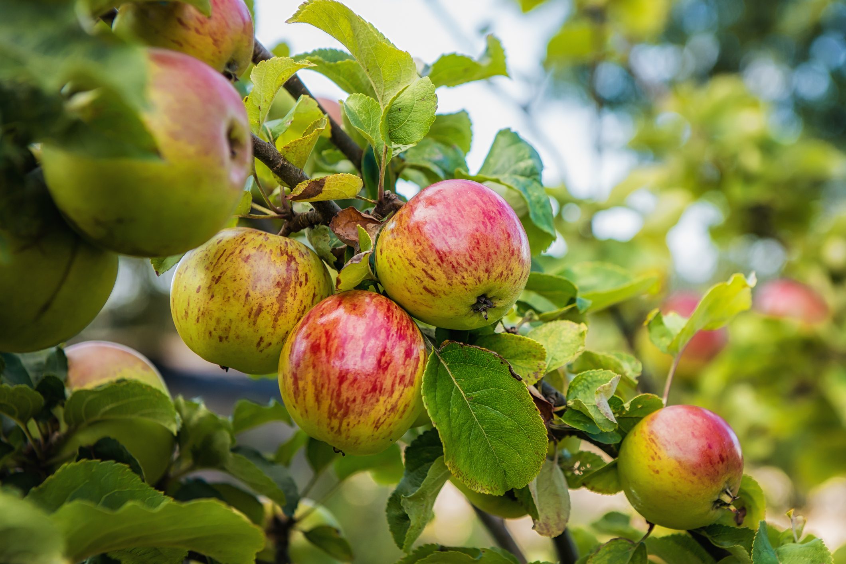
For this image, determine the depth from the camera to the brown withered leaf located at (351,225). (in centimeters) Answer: Depth: 39.3 centimeters.
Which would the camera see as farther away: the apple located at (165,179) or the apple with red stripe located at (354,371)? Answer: It's the apple with red stripe.
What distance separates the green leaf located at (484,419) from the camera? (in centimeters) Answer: Around 38.0 centimeters.
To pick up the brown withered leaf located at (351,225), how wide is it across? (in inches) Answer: Best guess: 0.7 inches.
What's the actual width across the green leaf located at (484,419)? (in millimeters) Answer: About 43 millimeters.
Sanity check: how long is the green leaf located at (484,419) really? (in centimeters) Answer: 7.1 centimeters, roughly.
